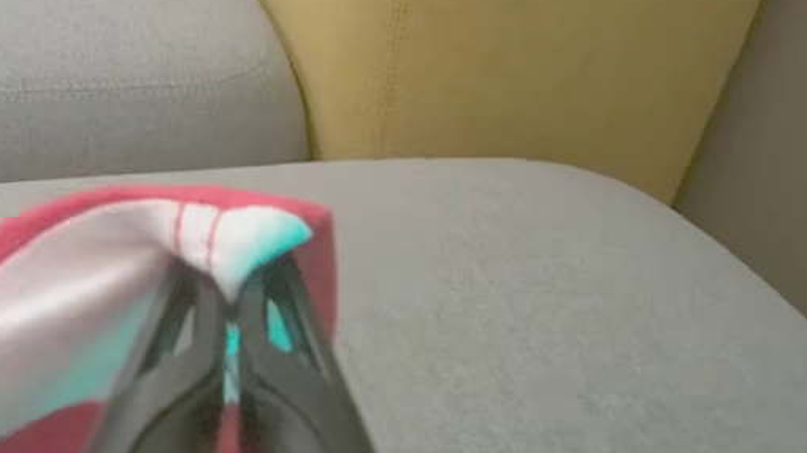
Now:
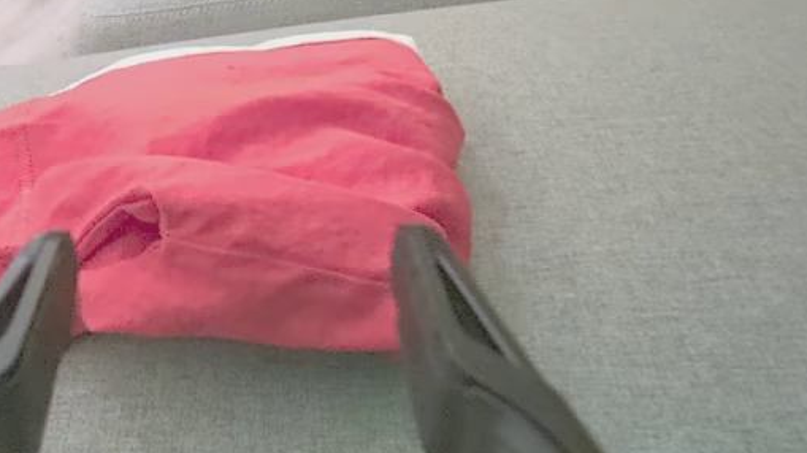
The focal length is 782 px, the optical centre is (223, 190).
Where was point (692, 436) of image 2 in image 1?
out of view
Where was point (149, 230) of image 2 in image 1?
out of view
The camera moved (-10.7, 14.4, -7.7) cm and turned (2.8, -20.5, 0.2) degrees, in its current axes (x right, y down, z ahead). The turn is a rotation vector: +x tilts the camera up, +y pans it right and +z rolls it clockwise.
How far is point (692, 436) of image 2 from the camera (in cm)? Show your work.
Same point in image 1: out of view, so can't triangulate
Estimated depth ≈ 19.2 cm
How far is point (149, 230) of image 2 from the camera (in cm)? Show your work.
Same point in image 1: out of view, so can't triangulate
Estimated depth ≈ 22.2 cm
